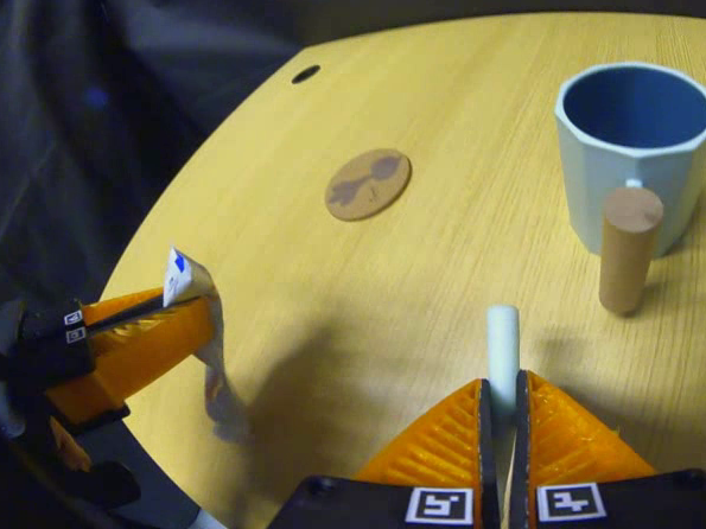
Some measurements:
**How much distance separates the camera from the toothbrush @ (x=502, y=341)?**
5.5 in

**Can you see whether point (x=519, y=45) or point (x=536, y=237) is farther from the camera?**
point (x=519, y=45)

**Who's closer to the camera, point (x=426, y=43) or point (x=364, y=414)?**
point (x=364, y=414)

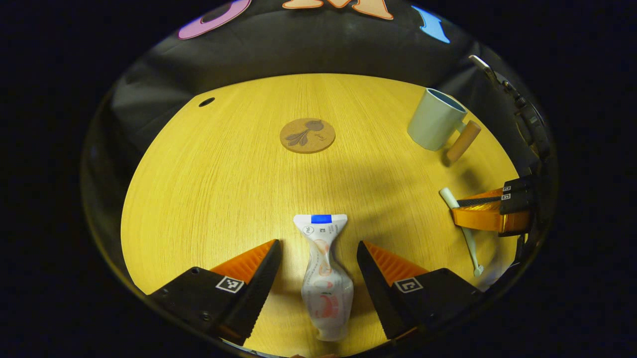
**How much distance separates the camera from the coaster @ (x=307, y=134)?**
8.8 in

**Can you see whether point (x=333, y=253) or point (x=441, y=146) is farther from the camera?**
point (x=441, y=146)

**Who's closer to the camera, point (x=282, y=292) or point (x=441, y=197)?**
point (x=282, y=292)

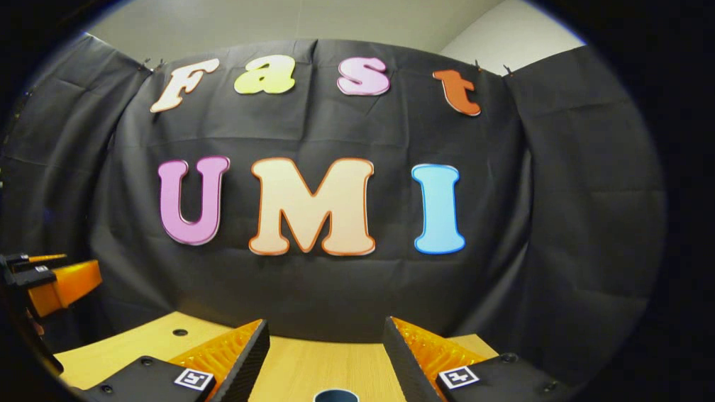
**How much distance separates the camera from point (x=270, y=299)?**
23.4 in

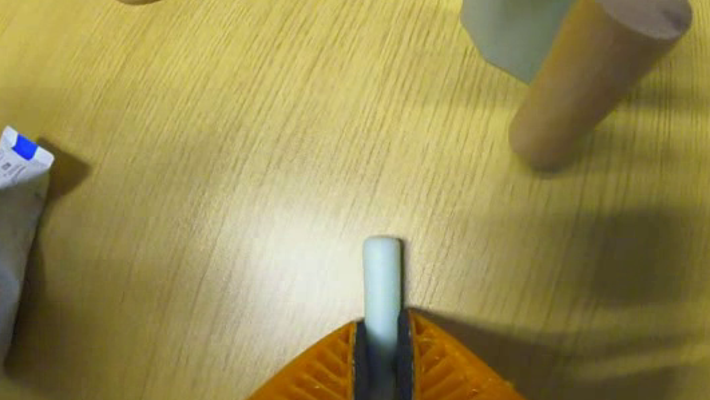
**How much distance separates the camera from point (x=221, y=216)?**
6.9 in

